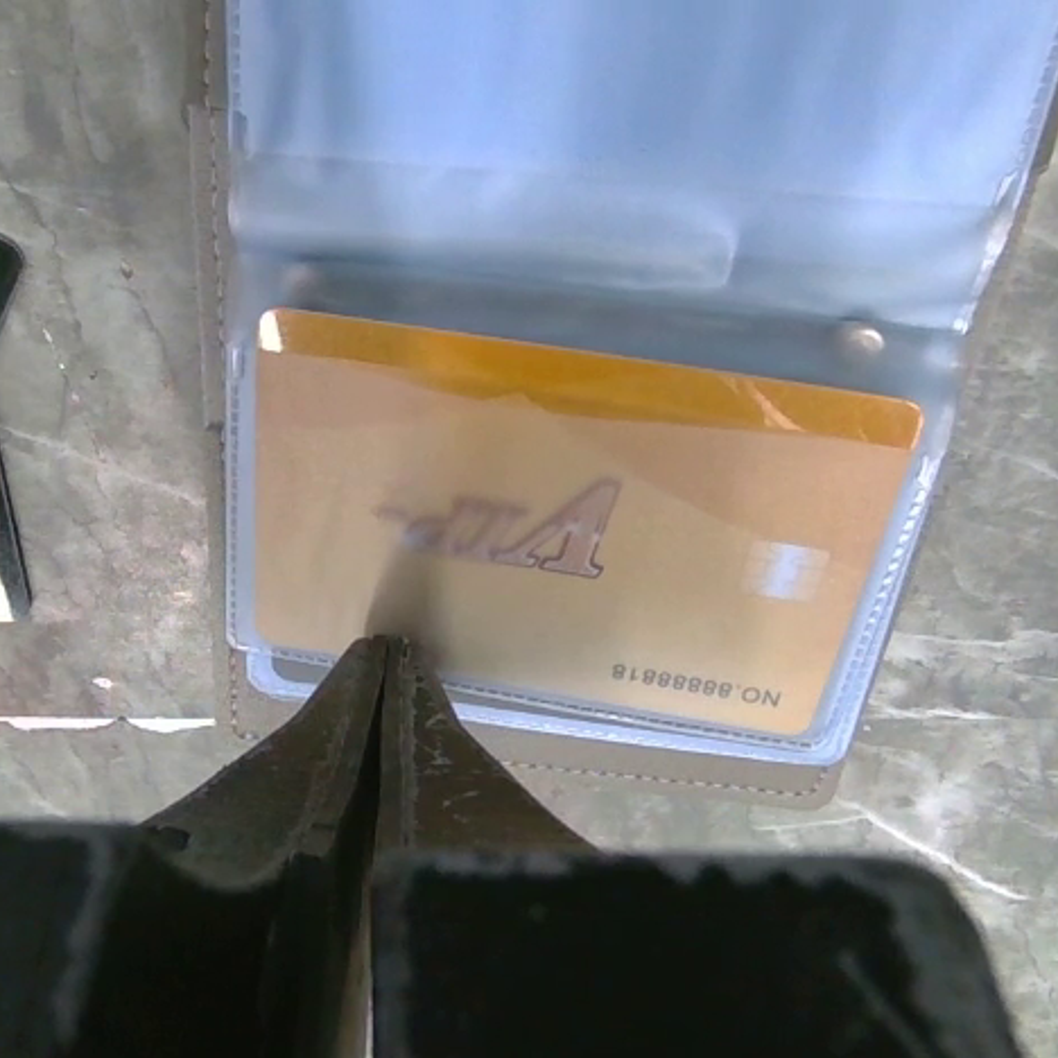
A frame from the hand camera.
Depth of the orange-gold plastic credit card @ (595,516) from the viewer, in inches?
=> 5
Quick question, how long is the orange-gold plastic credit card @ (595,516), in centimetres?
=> 8
